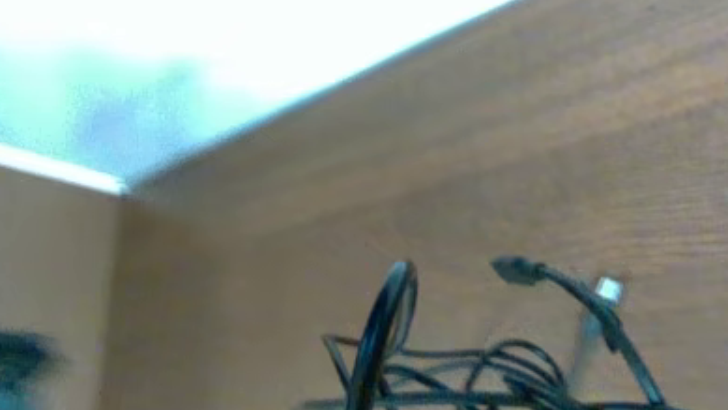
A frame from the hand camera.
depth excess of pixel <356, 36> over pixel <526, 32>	8.4 centimeters
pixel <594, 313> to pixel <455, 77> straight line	25.3 centimeters
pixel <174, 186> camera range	90.3 centimeters
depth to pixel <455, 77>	56.6 centimeters
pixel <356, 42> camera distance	61.3 centimeters
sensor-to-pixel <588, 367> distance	41.5 centimeters
